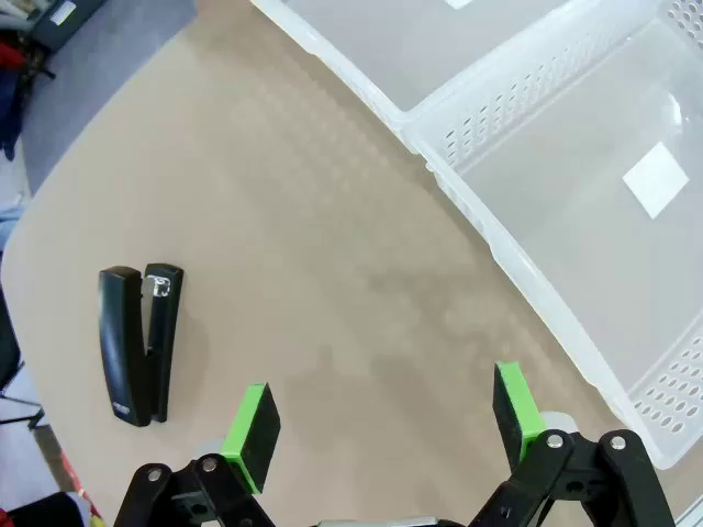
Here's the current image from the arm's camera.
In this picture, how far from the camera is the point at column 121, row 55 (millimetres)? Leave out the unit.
1580
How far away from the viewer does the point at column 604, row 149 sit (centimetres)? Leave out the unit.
22.3
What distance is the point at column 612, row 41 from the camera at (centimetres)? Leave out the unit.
21.6
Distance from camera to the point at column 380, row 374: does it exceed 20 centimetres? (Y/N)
Y
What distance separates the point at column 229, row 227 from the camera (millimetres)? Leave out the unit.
275
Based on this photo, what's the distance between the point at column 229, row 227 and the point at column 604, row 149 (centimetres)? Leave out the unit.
26.8
